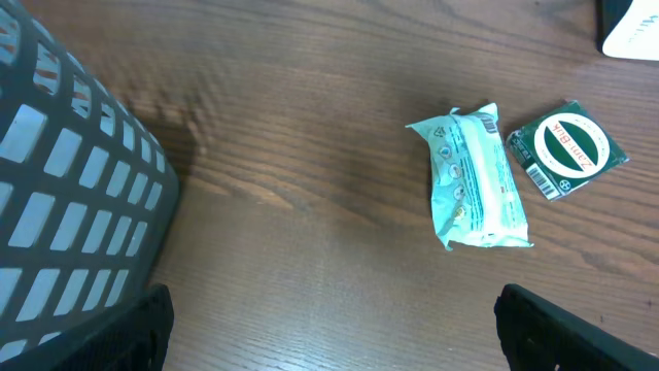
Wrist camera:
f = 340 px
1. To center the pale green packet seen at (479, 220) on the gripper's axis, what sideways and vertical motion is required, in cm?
10.9 cm right, 5.9 cm down
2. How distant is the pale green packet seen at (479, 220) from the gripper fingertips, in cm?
18.7 cm
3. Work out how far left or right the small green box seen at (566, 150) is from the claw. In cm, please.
18.8 cm right
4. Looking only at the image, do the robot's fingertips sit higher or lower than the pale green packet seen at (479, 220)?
lower
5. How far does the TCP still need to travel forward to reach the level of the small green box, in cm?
18.0 cm
